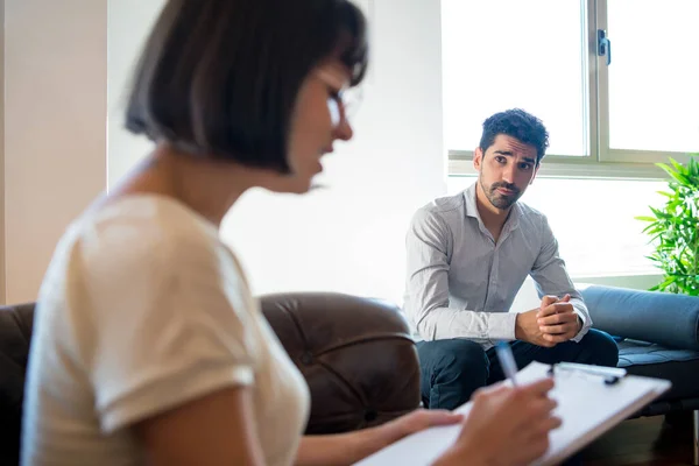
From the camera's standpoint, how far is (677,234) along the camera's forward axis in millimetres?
2938

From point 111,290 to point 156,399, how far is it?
9 cm

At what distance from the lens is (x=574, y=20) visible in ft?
10.5

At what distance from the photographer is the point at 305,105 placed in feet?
1.83

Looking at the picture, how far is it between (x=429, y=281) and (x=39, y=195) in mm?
1196

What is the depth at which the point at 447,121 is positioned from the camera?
2820mm

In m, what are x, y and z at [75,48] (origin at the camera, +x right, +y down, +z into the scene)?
(-0.80, -0.54, 1.68)

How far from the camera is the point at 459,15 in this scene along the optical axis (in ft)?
9.43

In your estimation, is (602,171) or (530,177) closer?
(530,177)

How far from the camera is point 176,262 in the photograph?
44 centimetres

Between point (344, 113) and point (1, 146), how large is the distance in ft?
4.43

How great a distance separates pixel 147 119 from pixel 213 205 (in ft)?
0.35

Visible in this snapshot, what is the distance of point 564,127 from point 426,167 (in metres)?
1.16

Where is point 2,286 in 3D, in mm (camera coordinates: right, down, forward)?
(-970, 148, 1616)

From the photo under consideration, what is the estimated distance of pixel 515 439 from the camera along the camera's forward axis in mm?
580

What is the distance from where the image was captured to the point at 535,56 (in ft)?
10.2

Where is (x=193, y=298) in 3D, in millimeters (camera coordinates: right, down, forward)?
(-117, 50, 434)

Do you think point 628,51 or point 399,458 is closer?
point 399,458

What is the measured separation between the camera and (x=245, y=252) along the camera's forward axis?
2.21 meters

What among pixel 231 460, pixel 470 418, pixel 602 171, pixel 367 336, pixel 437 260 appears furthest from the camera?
pixel 602 171

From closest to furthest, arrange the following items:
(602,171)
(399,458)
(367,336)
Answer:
(399,458) → (367,336) → (602,171)

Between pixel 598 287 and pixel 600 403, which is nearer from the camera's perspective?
pixel 600 403

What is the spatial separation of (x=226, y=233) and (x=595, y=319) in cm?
161
